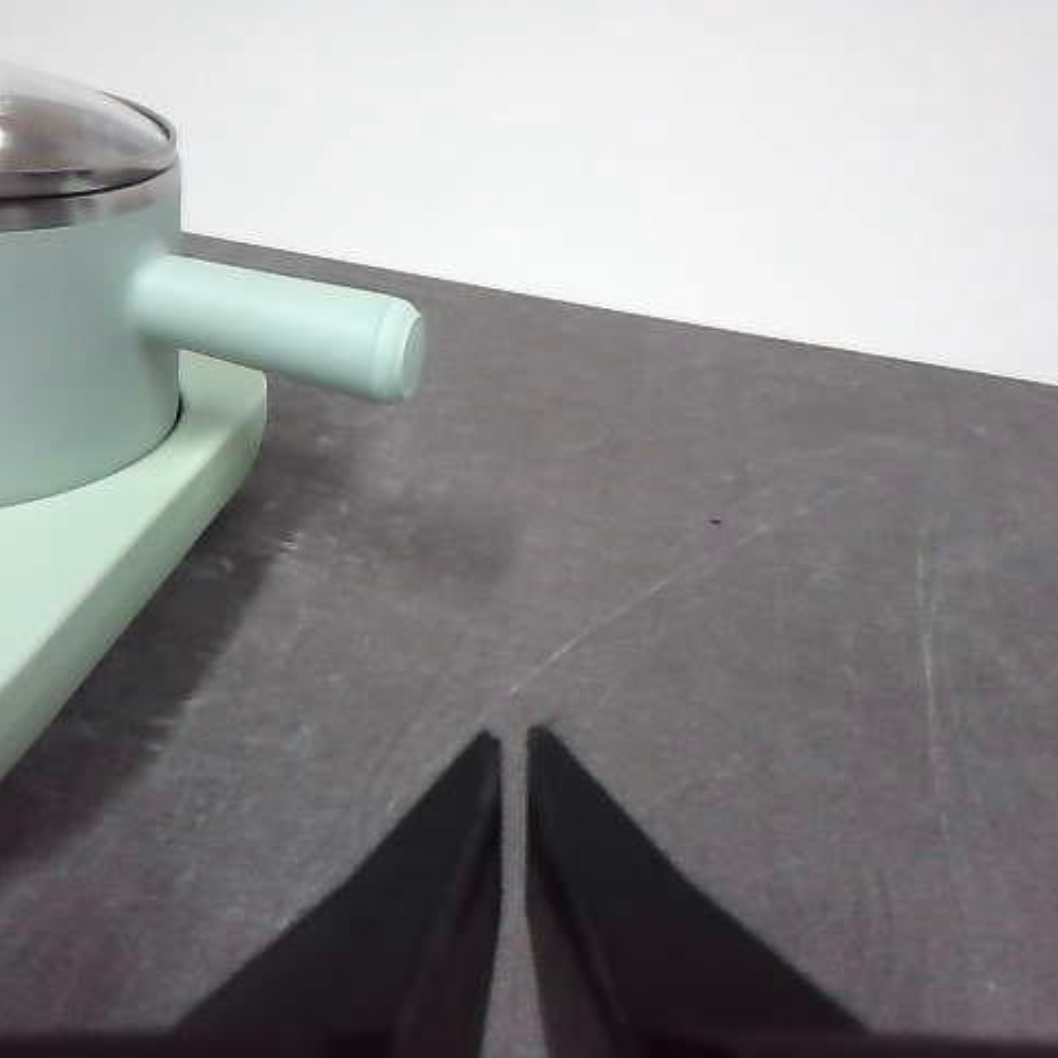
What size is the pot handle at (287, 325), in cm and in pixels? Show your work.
Physical size ≈ 8.6 cm
Edge pixels: (133, 286), (422, 359)
Size in the image = √((422 − 133)² + (359 − 286)²) = 298 px
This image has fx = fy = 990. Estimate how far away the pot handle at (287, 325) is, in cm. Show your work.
Distance from the camera = focal length × physical size ÷ size in the image = 990 × 8.6 ÷ 298 = 28.6 cm
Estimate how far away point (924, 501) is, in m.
0.508
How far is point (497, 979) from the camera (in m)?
0.243
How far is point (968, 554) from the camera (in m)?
0.464
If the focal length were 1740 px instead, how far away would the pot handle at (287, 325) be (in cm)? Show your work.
Distance from the camera = focal length × physical size ÷ size in the image = 1740 × 8.6 ÷ 298 = 50.2 cm
